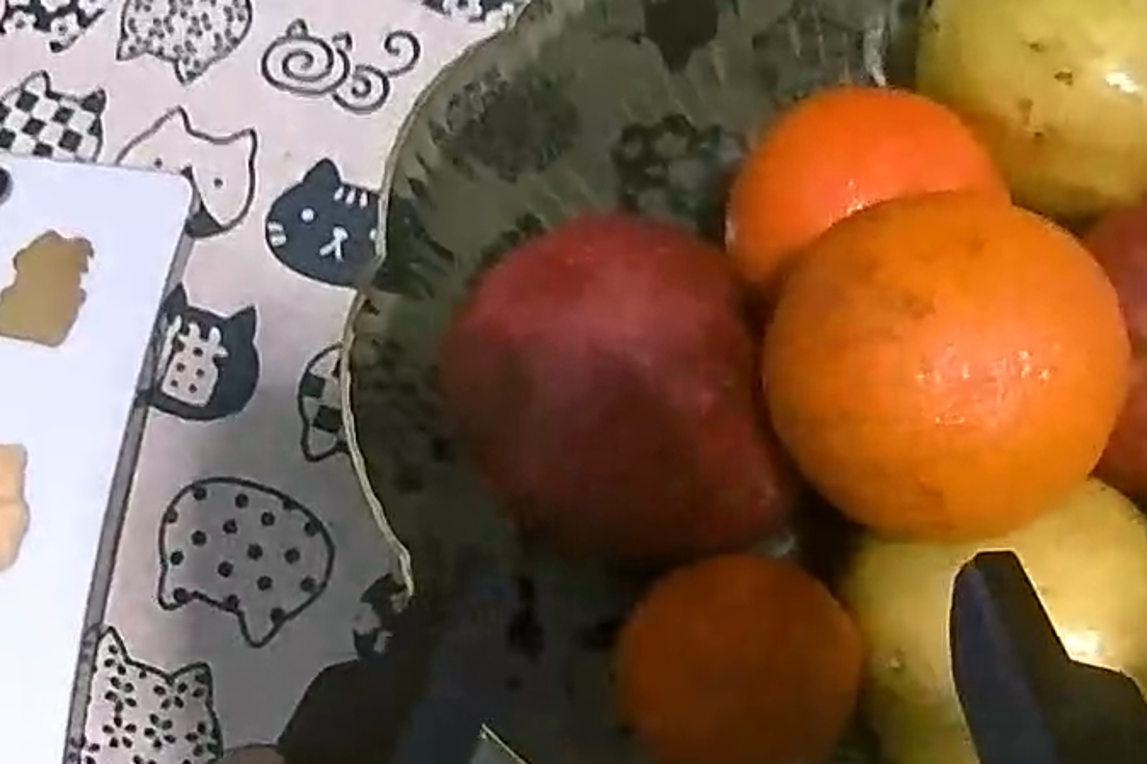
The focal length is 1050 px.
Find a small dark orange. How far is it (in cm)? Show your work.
Pixel: (739, 667)
Opposite edges: (618, 711), (860, 634)
Span in pixels = sqrt((860 - 618)^2 + (711 - 634)^2) = 254 px
Physical span: about 4.5 cm
Depth = focal length * physical span / span in pixels = 1050 * 4.5 / 254 = 18.6 cm
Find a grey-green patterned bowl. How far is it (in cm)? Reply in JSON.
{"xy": [455, 104], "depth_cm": 22.9}
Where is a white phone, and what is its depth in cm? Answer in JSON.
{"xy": [0, 463], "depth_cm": 19.9}
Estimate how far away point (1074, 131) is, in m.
0.221
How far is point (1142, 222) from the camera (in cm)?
21.1
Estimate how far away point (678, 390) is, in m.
0.181
